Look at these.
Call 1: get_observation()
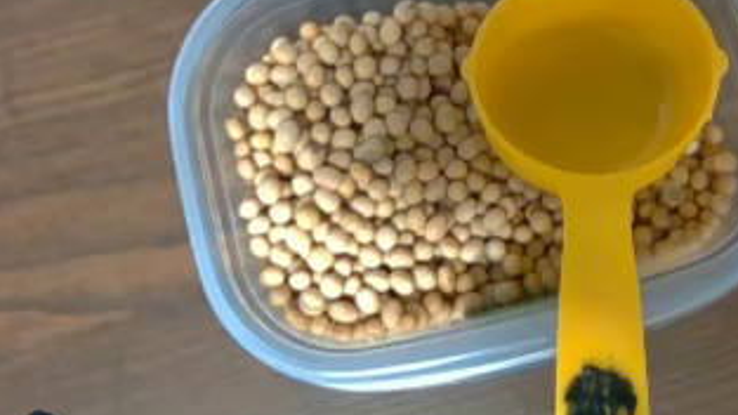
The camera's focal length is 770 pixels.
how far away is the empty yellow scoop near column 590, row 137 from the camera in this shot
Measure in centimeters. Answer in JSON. {"estimate_cm": 20.1}
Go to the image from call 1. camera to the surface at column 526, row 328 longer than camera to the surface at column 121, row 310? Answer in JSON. {"estimate": false}
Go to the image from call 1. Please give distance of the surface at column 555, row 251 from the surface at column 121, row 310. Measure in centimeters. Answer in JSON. {"estimate_cm": 15.5}
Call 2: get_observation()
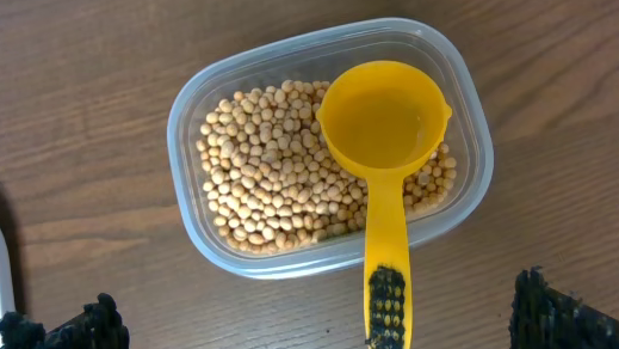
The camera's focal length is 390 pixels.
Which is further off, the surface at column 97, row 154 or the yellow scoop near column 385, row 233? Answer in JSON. {"estimate": "surface at column 97, row 154"}
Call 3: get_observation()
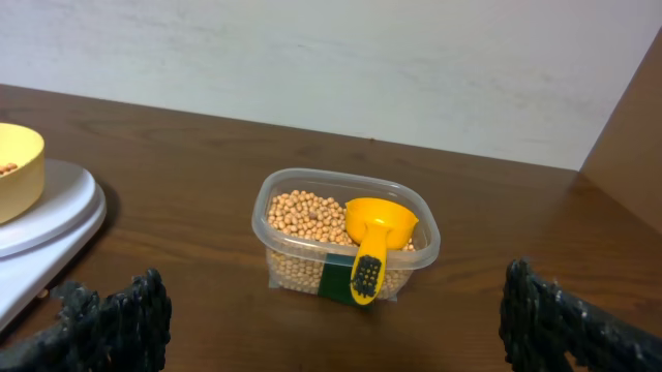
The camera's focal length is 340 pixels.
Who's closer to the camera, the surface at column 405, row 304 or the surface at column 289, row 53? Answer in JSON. {"estimate": "surface at column 405, row 304"}
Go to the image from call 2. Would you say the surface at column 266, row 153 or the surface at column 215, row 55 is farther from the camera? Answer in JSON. {"estimate": "surface at column 215, row 55"}
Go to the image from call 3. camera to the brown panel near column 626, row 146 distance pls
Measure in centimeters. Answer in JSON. {"estimate_cm": 59.6}
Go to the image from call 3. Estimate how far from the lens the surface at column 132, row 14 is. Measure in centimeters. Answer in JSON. {"estimate_cm": 51.3}
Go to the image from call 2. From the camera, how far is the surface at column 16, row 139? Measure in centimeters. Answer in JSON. {"estimate_cm": 28.3}
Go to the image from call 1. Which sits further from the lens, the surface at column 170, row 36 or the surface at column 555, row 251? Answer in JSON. {"estimate": "surface at column 170, row 36"}
